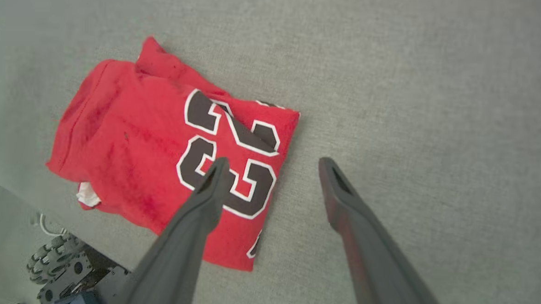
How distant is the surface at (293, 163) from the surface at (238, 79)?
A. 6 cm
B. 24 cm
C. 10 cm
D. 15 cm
C
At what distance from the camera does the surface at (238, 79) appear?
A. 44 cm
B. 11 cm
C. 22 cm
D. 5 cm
C
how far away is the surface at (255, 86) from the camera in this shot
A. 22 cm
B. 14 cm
A
